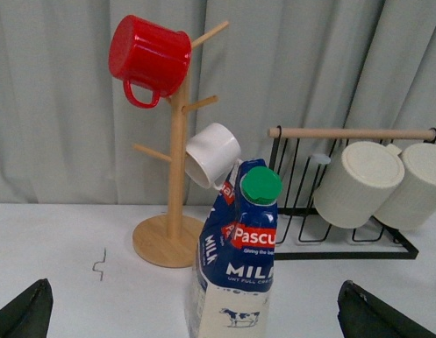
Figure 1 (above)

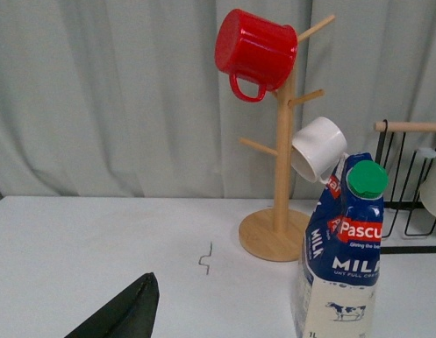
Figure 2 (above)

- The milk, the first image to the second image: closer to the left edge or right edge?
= right edge
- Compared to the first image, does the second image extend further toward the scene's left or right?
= left
